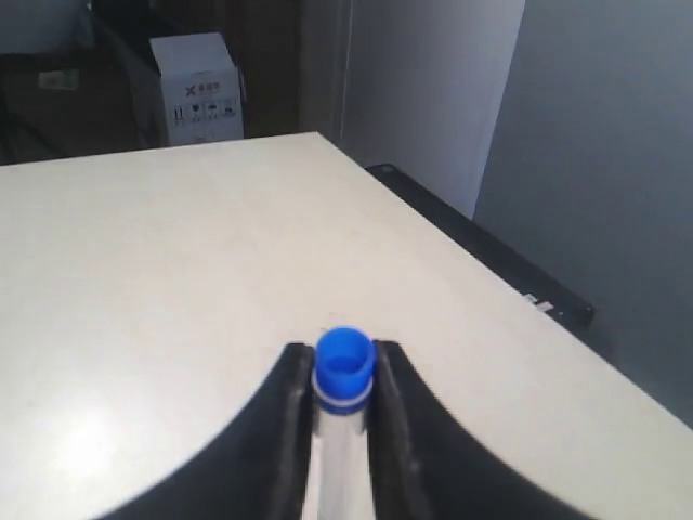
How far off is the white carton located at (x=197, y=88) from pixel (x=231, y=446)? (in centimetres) Approx. 138 cm.
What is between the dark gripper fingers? A white object with a blue top
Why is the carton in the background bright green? The carton isn't green; it is white or light grey with dark printed symbols.
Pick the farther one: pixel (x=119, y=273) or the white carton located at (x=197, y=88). The white carton located at (x=197, y=88).
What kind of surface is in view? It is a pale, smooth, flat tabletop.
